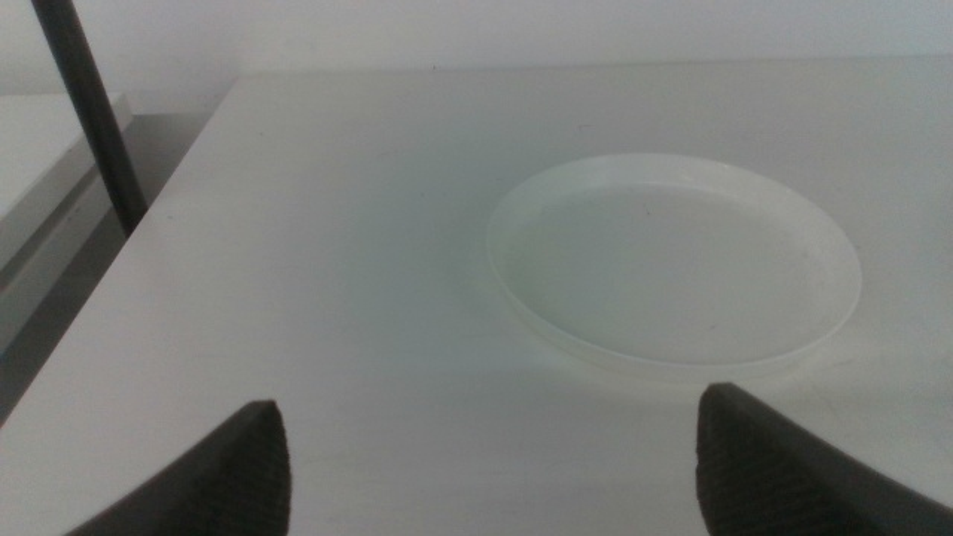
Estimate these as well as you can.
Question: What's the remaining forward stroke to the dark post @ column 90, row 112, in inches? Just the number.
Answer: 11.4

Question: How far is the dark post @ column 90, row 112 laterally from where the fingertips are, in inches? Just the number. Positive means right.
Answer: -8.7

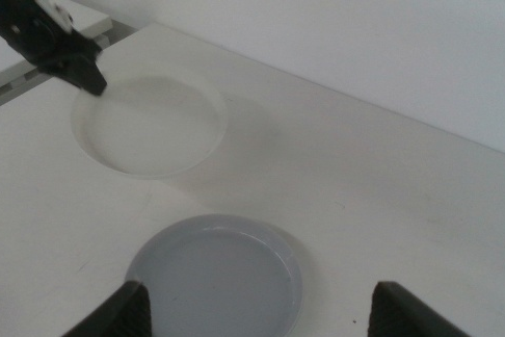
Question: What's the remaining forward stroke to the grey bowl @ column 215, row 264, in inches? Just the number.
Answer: 13.9

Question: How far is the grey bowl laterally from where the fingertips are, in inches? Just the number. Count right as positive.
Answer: -1.3

